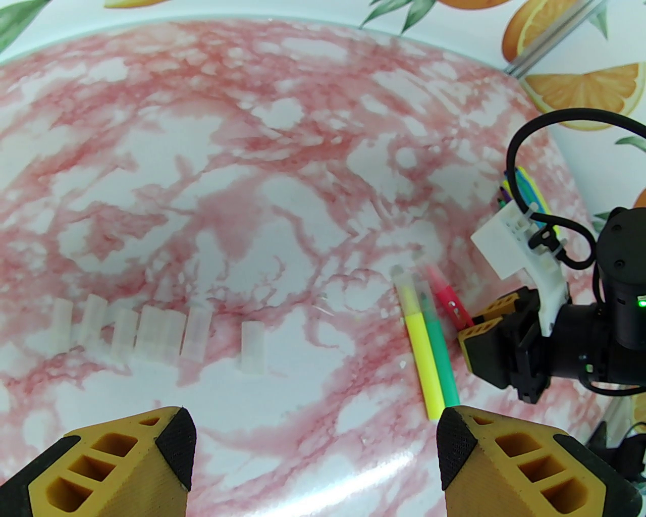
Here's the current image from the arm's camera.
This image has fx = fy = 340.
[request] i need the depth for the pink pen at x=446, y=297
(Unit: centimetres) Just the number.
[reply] 29.0
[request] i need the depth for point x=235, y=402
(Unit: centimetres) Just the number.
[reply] 21.2
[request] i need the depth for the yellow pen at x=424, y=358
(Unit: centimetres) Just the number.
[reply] 26.0
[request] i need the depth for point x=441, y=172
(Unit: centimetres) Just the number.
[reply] 35.0
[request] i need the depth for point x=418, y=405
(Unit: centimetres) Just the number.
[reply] 25.7
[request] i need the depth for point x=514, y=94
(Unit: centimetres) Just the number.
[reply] 52.9
